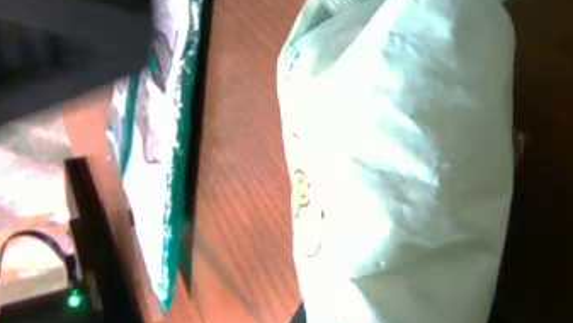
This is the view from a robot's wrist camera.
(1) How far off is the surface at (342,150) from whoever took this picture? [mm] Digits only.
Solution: 71
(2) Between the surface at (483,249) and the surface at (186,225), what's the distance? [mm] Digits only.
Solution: 232
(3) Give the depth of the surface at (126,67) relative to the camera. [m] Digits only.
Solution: 0.120
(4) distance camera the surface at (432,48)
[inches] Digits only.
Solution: 2.6
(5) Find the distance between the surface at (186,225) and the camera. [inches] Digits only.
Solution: 11.3
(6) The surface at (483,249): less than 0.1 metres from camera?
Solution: Yes
